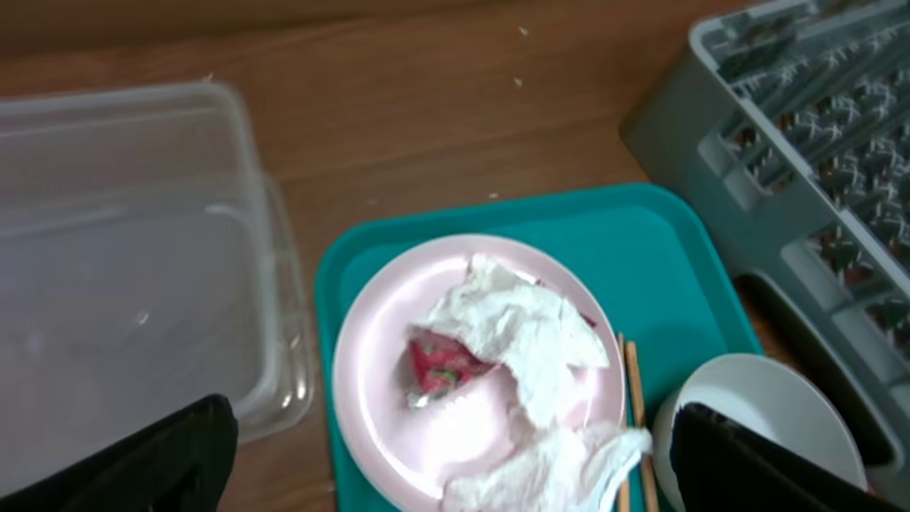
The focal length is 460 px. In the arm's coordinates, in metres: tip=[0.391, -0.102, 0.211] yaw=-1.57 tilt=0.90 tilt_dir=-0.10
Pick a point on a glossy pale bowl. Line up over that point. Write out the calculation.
Glossy pale bowl: at (424, 445)
Spot straight below the gripper: (411, 454)
Error right in the picture ~ 0.008 m
Error up in the picture ~ 0.005 m
Picture right, in the arm's axes = (cos(yaw), sin(yaw)) = (cos(-1.57), sin(-1.57)) = (0.001, -1.000)
Picture up, in the arm's axes = (-sin(yaw), cos(yaw)) = (1.000, 0.001)
Move = error right * picture right + error up * picture up = 0.008 * (0.001, -1.000) + 0.005 * (1.000, 0.001) = (0.005, -0.008) m
Goal = tip + move = (0.391, -0.102) + (0.005, -0.008) = (0.396, -0.110) m
Length of the move = sqrt(0.005**2 + (-0.008)**2) = 0.009 m
Already lined up (within 0.02 m)? 0.009 < 0.02, so yes
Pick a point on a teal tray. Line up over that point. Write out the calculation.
Teal tray: at (623, 233)
Spot straight below the gripper: (411, 454)
Error right in the picture ~ 0.161 m
Error up in the picture ~ 0.166 m
Picture right, in the arm's axes = (cos(yaw), sin(yaw)) = (cos(-1.57), sin(-1.57)) = (0.001, -1.000)
Picture up, in the arm's axes = (-sin(yaw), cos(yaw)) = (1.000, 0.001)
Move = error right * picture right + error up * picture up = 0.161 * (0.001, -1.000) + 0.166 * (1.000, 0.001) = (0.166, -0.161) m
Goal = tip + move = (0.391, -0.102) + (0.166, -0.161) = (0.557, -0.263) m
Length of the move = sqrt(0.166**2 + (-0.161)**2) = 0.231 m
Already lined up (within 0.02 m)? 0.231 >= 0.02, so no
